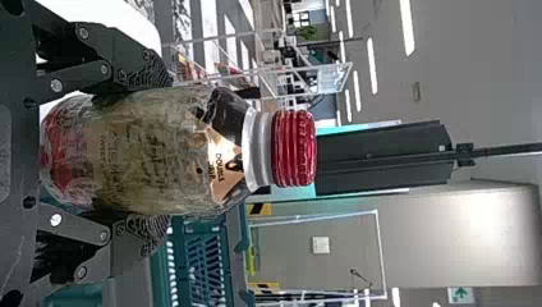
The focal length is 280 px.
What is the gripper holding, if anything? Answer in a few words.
A bottle with a red cap
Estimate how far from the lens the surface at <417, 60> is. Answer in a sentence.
The distance between the lens and the surface at <417, 60> is 12.8 feet.
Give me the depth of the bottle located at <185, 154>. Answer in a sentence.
In camera coordinates, the bottle located at <185, 154> has a depth of 0.4 feet.
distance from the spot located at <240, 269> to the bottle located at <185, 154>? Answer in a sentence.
The vector from the spot located at <240, 269> to the bottle located at <185, 154> has a length of 1.6 feet.
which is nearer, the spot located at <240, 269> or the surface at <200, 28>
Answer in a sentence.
Comparing the spot located at <240, 269> and the surface at <200, 28>, the smaller distance from the camera belongs to the spot located at <240, 269>.
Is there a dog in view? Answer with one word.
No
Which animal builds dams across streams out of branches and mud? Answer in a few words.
The beaver
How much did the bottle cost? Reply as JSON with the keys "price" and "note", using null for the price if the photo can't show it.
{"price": null, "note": "The photo doesn't show what the bottle cost."}
